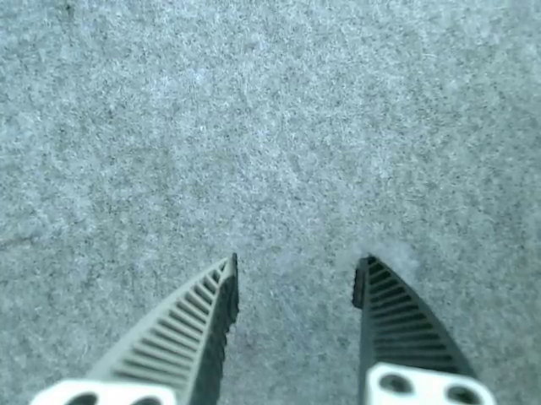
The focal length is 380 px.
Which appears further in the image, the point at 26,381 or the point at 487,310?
the point at 487,310

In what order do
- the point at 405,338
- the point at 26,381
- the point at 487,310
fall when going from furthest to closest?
the point at 487,310 → the point at 26,381 → the point at 405,338

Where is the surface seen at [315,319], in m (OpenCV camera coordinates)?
(0.022, 0.055, 0.180)

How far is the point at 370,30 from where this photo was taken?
0.187 m

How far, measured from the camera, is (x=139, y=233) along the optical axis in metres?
0.174

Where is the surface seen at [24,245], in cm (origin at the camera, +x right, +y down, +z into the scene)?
(-10.8, 1.8, 16.9)

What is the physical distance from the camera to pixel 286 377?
0.585 feet

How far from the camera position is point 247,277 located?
17.8 centimetres

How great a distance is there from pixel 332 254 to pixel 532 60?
0.143 m

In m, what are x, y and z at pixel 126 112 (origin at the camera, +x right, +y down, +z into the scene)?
(-0.065, -0.041, 0.175)

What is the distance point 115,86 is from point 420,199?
0.153 meters

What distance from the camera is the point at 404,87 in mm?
188

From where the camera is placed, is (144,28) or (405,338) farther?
(144,28)

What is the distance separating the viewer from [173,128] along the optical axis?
177 mm

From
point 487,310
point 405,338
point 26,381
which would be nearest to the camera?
point 405,338

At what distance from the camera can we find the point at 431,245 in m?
0.187

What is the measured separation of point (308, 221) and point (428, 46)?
0.105m

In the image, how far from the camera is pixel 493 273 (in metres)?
0.189

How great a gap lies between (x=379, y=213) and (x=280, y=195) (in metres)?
0.049

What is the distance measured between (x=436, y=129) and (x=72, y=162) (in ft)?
0.566

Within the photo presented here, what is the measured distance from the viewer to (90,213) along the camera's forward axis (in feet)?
0.564

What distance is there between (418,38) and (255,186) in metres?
0.109

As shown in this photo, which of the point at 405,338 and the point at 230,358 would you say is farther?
the point at 230,358
